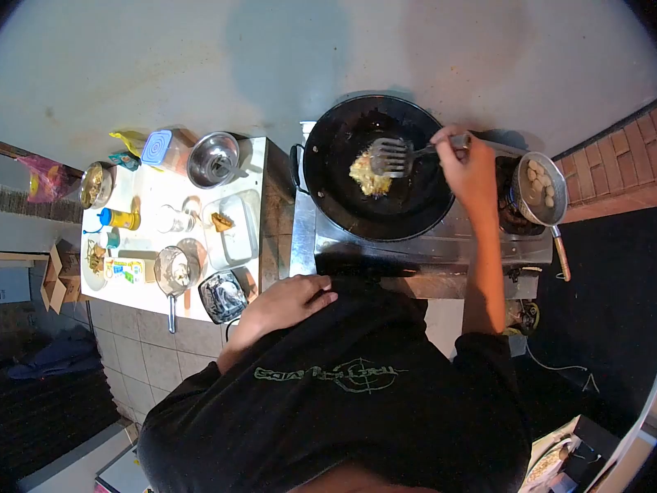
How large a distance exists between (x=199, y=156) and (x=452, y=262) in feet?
2.69

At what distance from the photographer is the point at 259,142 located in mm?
740

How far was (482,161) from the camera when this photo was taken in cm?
24.9

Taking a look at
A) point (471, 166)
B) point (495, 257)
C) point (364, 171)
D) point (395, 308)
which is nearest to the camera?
point (471, 166)

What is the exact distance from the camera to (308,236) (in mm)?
699

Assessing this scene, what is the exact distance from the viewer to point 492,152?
0.26 meters

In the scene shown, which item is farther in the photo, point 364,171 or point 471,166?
point 364,171

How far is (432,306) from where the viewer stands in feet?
4.37

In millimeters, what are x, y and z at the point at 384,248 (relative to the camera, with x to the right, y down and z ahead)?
(127, 5, 564)

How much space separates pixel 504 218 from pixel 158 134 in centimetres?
100.0

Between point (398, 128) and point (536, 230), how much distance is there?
46.9 centimetres

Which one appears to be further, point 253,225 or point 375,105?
point 253,225

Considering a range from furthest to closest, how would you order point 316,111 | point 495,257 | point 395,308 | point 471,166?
point 316,111 > point 395,308 > point 495,257 > point 471,166

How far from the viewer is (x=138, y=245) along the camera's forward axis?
0.77 meters

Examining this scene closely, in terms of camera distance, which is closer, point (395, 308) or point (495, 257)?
point (495, 257)

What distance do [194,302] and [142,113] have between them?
0.62 m

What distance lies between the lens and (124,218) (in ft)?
2.30

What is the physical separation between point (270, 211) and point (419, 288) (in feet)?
3.50

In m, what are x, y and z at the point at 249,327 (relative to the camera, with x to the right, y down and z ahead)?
(-0.108, 0.111, 0.321)

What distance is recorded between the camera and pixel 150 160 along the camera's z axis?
572 millimetres

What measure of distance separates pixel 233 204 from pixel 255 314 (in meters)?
0.50

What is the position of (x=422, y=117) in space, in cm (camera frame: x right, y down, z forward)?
(21.4, -29.0, 48.7)

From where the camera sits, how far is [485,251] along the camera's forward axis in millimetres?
281
